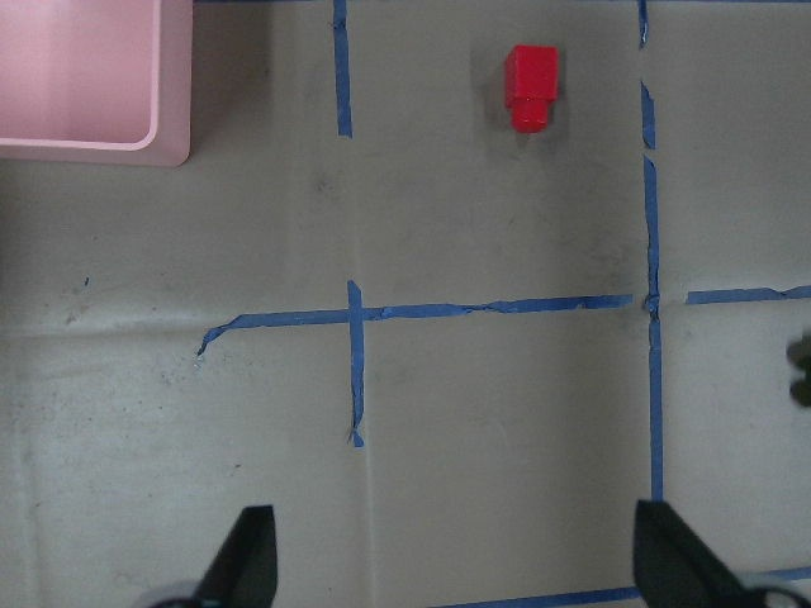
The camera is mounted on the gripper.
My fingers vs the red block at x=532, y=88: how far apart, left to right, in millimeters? right 76 mm
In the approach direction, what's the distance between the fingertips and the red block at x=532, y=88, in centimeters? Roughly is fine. 28 cm
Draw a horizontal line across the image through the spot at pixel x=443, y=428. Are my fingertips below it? yes
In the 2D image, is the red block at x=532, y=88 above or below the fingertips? above
